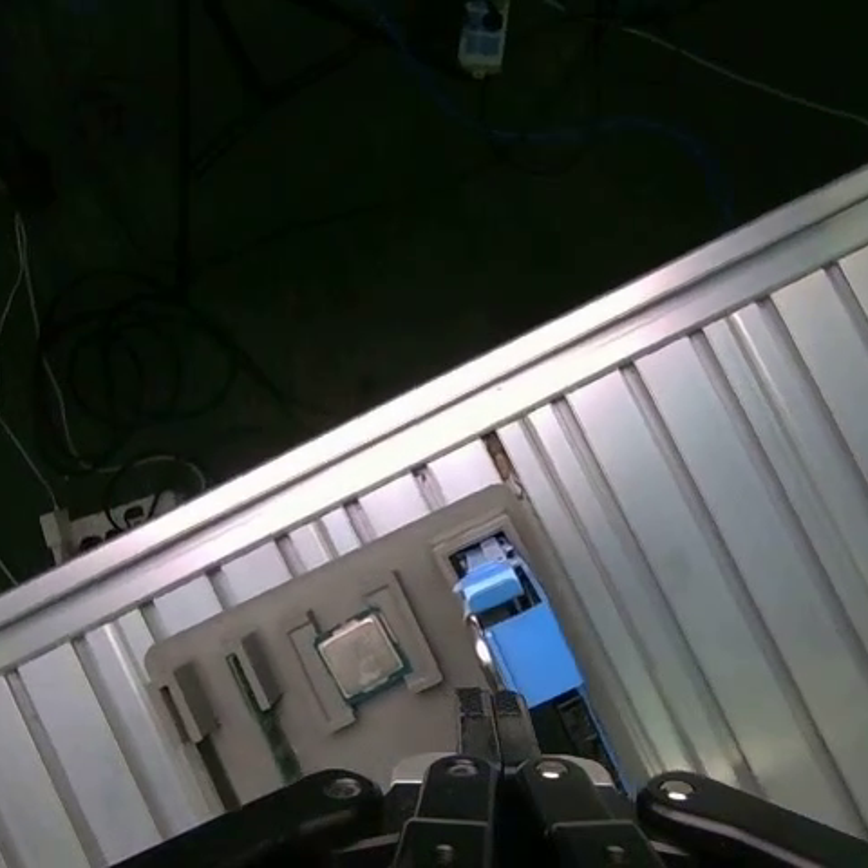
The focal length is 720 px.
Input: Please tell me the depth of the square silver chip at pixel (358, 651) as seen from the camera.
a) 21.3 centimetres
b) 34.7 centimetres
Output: b)
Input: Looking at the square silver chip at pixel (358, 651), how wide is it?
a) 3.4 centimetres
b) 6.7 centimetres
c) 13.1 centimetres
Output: a)
